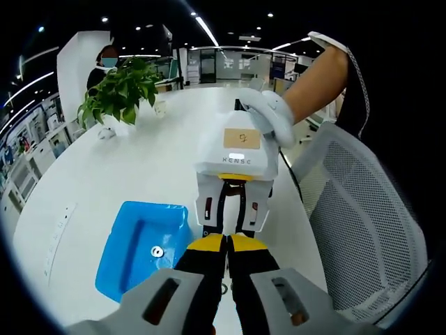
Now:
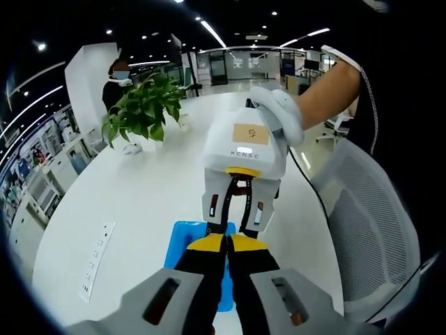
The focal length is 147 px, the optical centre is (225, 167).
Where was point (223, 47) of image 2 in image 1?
[215, 46]
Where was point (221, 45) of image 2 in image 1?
[213, 43]
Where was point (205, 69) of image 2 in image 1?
[194, 66]
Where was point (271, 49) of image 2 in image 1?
[263, 51]
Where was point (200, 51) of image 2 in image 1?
[192, 48]
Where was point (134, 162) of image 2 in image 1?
[107, 146]
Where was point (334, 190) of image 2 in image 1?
[316, 179]
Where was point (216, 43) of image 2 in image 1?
[208, 41]
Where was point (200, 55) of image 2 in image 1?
[191, 52]
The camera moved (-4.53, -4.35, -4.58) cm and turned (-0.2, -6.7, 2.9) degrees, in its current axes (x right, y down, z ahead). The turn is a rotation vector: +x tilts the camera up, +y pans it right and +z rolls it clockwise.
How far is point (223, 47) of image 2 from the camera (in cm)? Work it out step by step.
In image 1: (215, 46)
Lens distortion: too large to triangulate
Depth by eye ≈ 472.3 cm
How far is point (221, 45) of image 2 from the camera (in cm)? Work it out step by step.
In image 1: (213, 43)
Lens distortion: too large to triangulate
Depth by eye ≈ 465.5 cm
